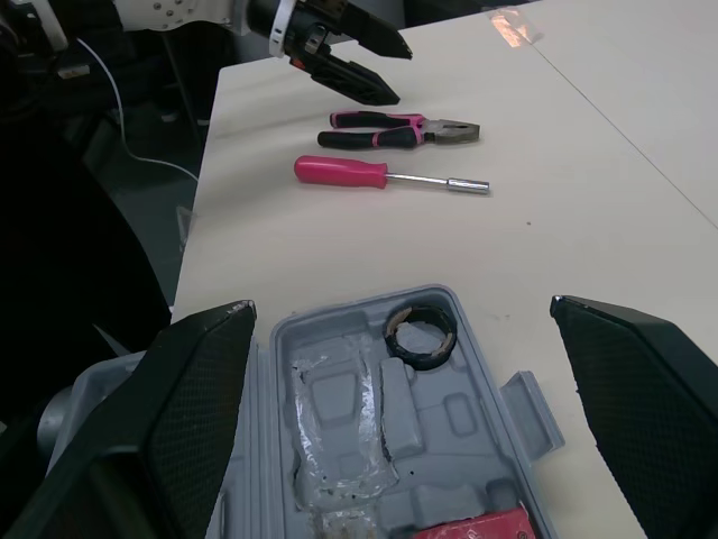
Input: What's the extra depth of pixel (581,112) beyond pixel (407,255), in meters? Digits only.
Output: 0.087
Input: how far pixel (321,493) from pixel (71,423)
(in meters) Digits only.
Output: 0.173
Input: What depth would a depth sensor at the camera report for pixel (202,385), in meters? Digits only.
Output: 0.071
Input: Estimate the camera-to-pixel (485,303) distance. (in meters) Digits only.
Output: 0.299
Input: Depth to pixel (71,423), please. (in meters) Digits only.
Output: 0.276
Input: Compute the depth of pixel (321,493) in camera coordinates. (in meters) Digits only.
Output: 0.223
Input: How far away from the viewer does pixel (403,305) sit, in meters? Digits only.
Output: 0.282
